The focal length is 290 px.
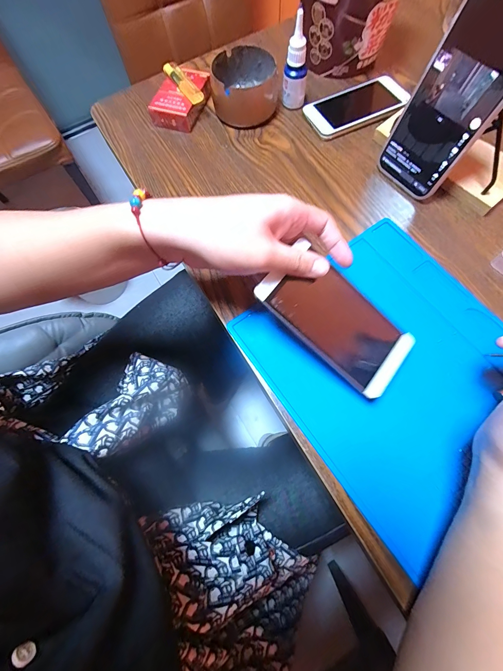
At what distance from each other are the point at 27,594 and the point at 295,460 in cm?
37.0

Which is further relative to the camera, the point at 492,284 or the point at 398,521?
the point at 492,284

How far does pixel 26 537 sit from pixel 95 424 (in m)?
0.14

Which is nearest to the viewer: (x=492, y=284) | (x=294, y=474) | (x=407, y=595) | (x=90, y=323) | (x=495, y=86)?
(x=407, y=595)

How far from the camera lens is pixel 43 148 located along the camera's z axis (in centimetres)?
88.1

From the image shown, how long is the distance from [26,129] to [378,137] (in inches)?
51.76

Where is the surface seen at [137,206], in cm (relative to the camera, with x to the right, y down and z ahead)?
(-8.2, -9.2, 21.1)

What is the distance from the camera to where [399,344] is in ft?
0.88

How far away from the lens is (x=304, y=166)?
1.243 feet

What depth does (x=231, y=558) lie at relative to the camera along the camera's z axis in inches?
14.23

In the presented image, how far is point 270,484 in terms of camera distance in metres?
0.46

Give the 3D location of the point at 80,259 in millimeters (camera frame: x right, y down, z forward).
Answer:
(-140, -63, 241)

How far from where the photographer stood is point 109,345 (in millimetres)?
553

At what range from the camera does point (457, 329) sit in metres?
0.30

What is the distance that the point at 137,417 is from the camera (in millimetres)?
371

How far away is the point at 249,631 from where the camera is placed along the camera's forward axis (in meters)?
0.41

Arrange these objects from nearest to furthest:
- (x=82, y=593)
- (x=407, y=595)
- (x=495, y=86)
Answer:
(x=82, y=593)
(x=407, y=595)
(x=495, y=86)

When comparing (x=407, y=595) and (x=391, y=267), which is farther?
(x=391, y=267)

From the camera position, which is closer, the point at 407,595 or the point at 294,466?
the point at 407,595

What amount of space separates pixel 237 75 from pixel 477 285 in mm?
416

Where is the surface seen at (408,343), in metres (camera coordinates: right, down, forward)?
(0.144, 0.007, 0.270)

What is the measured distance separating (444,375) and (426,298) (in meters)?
0.08

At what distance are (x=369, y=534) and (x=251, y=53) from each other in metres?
0.57
